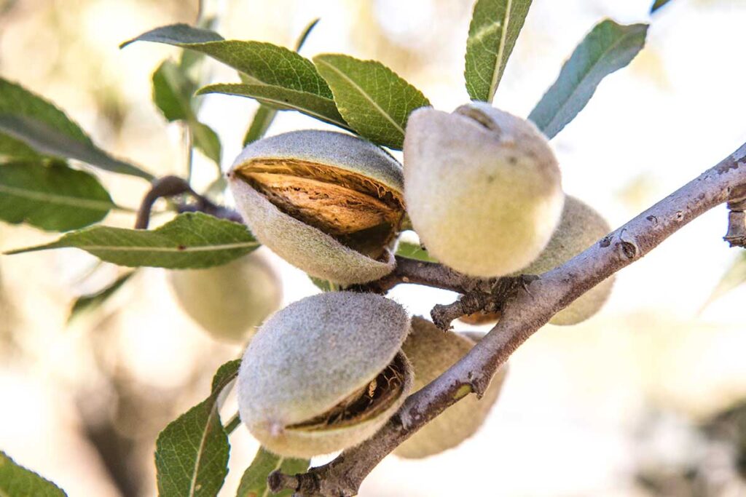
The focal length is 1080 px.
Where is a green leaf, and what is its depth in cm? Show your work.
Location: (162, 244)
Edges: (6, 252), (256, 241)
Size in the image = √((256 - 6)² + (252 - 241)²) = 250 px
Actual size ≈ 5.9 cm
Depth = focal length · actual size / size in the image = 1080 · 5.9 / 250 = 25.5 cm
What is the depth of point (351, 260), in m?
0.217
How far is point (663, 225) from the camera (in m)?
0.218
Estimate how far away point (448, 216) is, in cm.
18.6
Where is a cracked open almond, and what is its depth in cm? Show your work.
Location: (321, 203)
Edges: (238, 156), (393, 240)
Size in the image = √((393 - 238)² + (240 - 156)²) = 176 px
Actual size ≈ 3.6 cm
Depth = focal length · actual size / size in the image = 1080 · 3.6 / 176 = 22.1 cm
